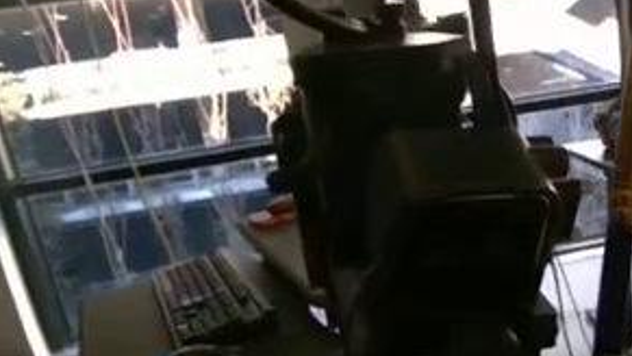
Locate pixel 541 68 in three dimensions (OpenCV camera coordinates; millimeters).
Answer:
(1157, -568, 3544)

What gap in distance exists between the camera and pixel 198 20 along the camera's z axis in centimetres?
355.5

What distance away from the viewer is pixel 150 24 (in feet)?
11.684

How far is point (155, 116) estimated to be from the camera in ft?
11.921

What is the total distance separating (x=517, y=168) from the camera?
189 mm

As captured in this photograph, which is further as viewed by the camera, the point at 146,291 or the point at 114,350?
the point at 146,291

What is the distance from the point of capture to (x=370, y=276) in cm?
20.7

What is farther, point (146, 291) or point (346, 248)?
point (146, 291)

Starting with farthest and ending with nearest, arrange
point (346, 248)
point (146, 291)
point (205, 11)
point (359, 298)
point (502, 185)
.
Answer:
1. point (205, 11)
2. point (146, 291)
3. point (346, 248)
4. point (359, 298)
5. point (502, 185)

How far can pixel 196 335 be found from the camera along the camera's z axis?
3.536 feet

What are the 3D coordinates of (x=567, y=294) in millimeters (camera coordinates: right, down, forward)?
(1160, 528, 3084)

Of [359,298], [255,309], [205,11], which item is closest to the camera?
[359,298]

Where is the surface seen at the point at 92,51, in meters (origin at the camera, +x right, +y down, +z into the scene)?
(-0.988, -0.565, 3.582)

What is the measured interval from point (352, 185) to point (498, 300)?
7.2 centimetres

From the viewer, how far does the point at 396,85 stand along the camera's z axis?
241mm

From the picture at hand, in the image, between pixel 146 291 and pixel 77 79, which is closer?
pixel 146 291

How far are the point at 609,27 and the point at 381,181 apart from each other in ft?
12.105

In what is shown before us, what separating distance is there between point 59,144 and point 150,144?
41.1cm

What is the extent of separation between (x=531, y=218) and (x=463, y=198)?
0.021 m

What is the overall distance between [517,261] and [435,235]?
27mm

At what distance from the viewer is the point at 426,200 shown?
0.601 feet

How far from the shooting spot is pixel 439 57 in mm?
244

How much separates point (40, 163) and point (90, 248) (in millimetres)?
454
